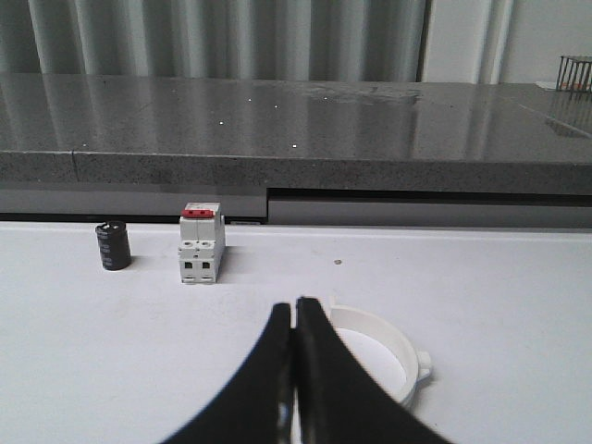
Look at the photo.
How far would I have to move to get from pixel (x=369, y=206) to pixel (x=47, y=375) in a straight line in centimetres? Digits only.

40

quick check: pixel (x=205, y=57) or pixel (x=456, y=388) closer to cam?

pixel (x=456, y=388)

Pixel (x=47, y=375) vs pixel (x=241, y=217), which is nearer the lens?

pixel (x=47, y=375)

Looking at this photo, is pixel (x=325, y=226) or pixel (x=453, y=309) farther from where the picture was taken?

pixel (x=325, y=226)

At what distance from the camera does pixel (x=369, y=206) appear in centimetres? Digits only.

60

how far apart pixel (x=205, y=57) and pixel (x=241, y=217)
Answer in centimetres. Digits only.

54

